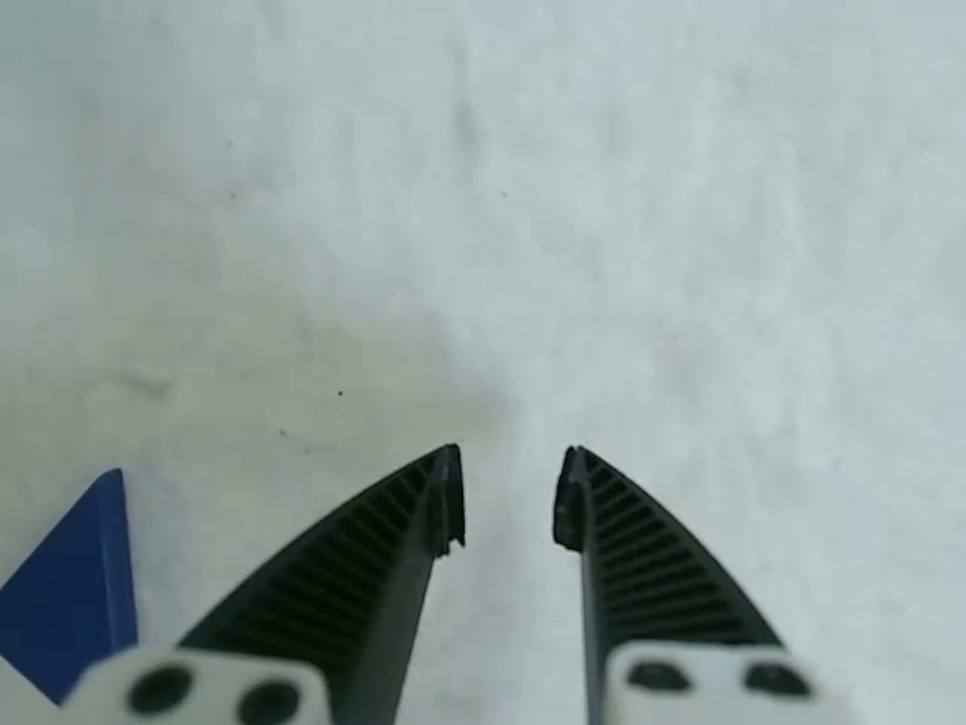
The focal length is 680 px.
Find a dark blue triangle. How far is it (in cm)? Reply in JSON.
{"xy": [68, 580], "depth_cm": 14.4}
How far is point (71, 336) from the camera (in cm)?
14.7
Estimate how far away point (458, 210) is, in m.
0.139
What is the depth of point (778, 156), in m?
0.135
